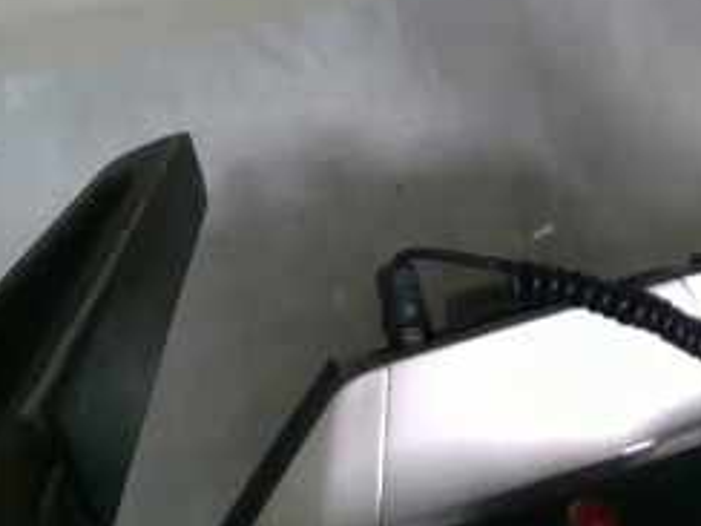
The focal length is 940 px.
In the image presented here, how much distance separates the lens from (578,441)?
51.1cm

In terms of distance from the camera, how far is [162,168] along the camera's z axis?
204mm

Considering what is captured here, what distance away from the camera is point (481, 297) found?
0.535m

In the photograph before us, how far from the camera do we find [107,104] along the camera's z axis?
741mm

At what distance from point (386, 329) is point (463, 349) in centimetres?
5.7

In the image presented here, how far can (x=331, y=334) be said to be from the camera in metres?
0.752

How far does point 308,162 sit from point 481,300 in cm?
26.1

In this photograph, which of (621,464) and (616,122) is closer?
(621,464)

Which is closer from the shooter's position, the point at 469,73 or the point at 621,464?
the point at 621,464

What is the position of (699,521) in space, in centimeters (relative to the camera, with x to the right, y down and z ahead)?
(19.8, 14.7, 51.5)

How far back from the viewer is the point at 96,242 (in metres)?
0.180

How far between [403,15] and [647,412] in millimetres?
393

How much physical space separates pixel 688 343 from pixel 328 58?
0.382 metres

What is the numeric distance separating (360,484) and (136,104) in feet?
1.229

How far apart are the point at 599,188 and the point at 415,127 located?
0.162 m

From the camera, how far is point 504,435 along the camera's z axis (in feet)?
1.671

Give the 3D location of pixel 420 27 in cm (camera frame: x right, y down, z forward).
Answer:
(5.9, -19.2, 75.3)

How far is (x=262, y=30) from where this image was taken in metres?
0.745

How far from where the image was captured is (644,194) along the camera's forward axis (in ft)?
2.500

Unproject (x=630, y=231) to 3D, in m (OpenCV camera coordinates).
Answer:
(0.236, -0.026, 0.761)
